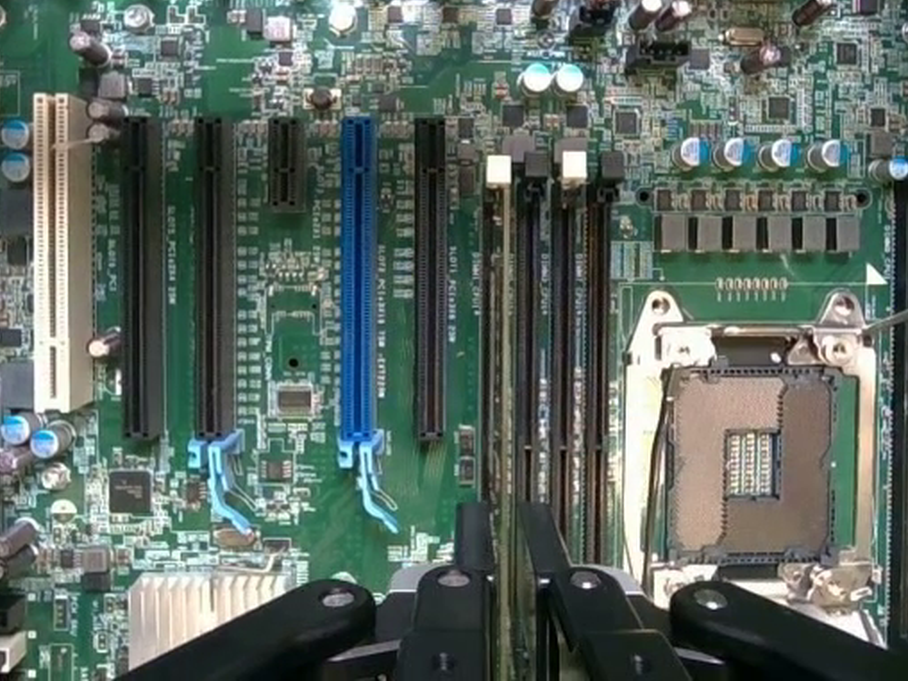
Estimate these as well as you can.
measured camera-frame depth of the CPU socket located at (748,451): 0.21 m.
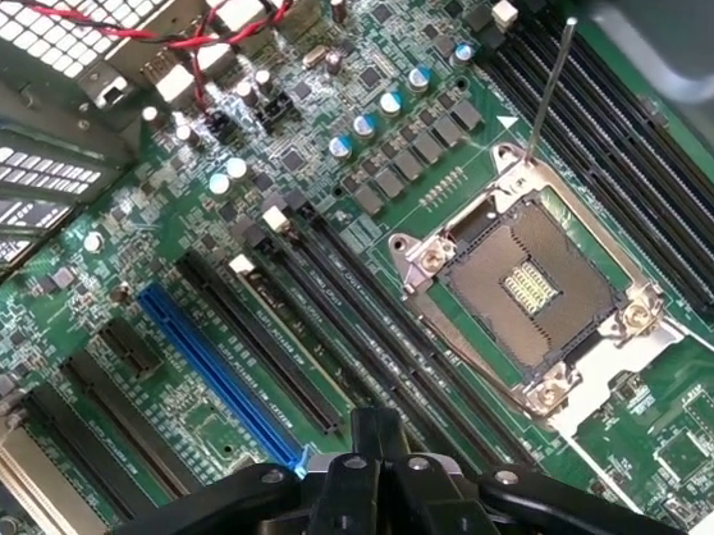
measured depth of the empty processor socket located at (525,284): 0.20 m.
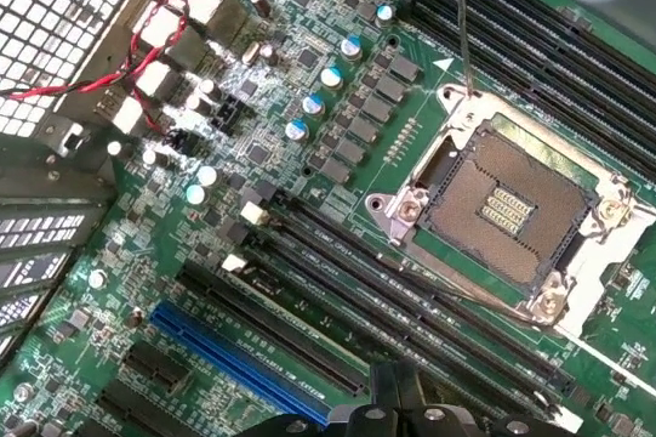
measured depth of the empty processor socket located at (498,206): 0.20 m.
